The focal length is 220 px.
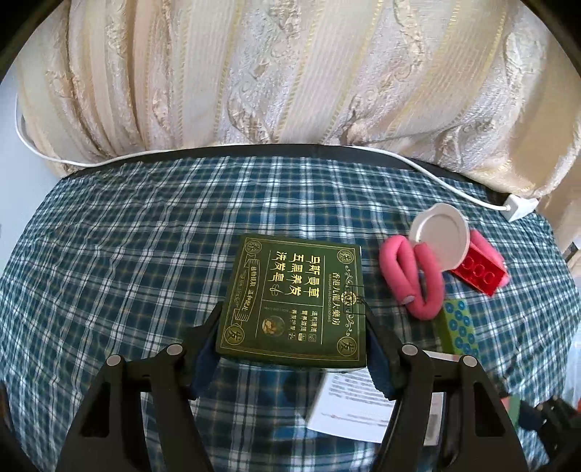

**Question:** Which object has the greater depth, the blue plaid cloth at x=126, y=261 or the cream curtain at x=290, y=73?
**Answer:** the cream curtain

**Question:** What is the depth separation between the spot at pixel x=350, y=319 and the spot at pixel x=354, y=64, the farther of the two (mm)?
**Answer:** ~116 millimeters

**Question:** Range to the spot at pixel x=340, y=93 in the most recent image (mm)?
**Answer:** ~245 millimeters

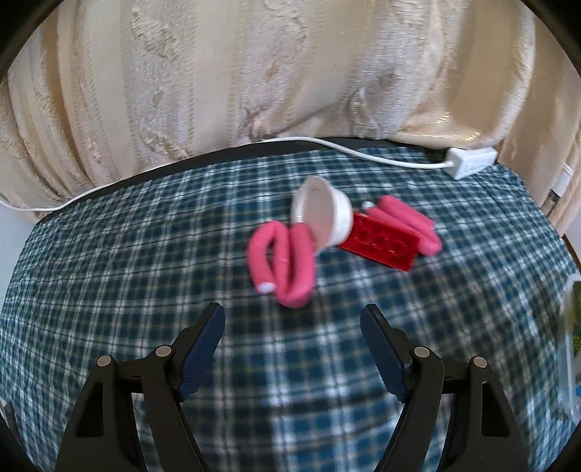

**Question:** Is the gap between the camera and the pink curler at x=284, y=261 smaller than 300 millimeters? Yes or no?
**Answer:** yes

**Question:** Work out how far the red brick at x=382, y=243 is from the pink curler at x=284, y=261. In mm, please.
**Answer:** ~82 millimeters

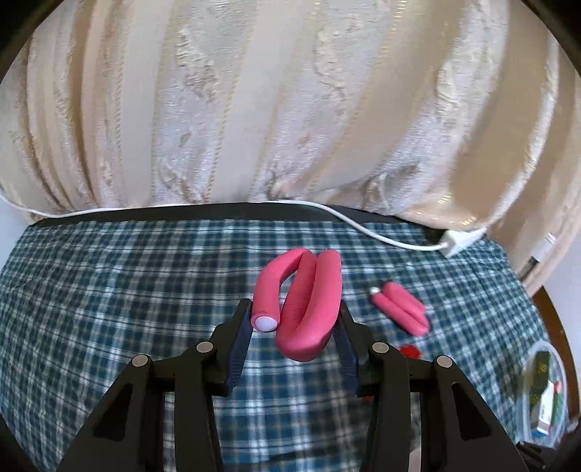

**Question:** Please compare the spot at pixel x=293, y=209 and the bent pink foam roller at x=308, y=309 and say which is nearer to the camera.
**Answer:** the bent pink foam roller at x=308, y=309

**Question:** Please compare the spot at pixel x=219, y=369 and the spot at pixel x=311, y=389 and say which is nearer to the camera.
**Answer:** the spot at pixel x=219, y=369

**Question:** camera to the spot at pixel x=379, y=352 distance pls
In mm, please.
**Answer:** ~73 millimeters

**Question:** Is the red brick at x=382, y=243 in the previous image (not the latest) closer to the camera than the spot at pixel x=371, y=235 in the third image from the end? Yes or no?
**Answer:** yes

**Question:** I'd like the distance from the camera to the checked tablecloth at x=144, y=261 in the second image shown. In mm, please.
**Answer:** ~199 millimeters

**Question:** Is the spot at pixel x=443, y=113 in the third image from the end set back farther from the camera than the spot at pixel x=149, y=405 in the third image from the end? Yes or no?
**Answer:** yes

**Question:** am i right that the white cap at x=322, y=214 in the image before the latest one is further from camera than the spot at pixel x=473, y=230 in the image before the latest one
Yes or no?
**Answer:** no

